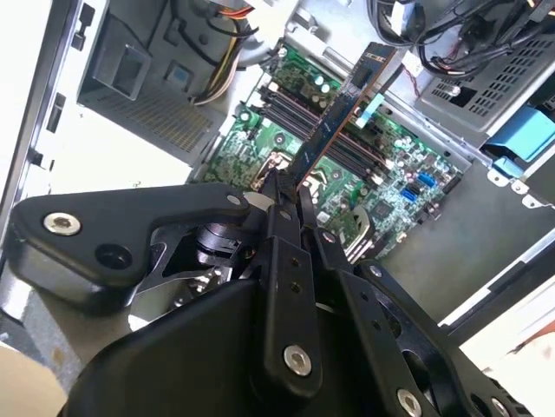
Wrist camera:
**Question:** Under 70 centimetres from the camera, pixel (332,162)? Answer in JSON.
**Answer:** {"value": true}

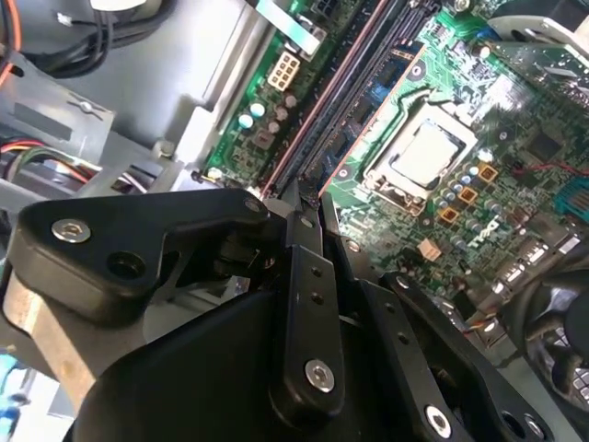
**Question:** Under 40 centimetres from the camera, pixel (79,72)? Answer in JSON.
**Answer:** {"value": true}

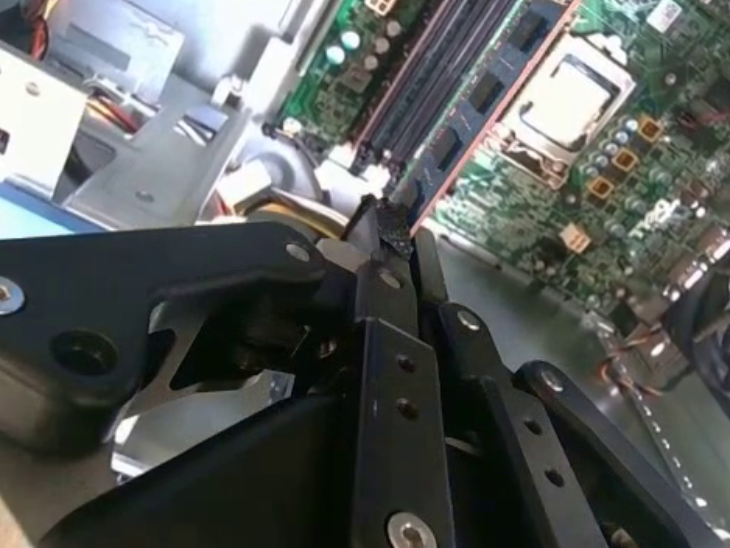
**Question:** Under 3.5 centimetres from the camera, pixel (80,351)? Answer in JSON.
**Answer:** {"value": false}

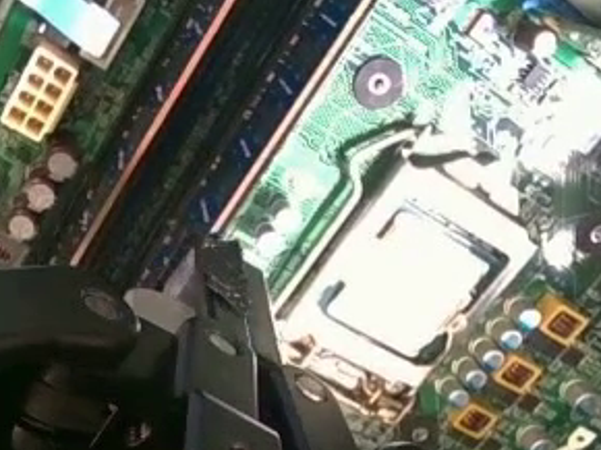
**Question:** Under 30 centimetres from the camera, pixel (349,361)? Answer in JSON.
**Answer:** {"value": true}

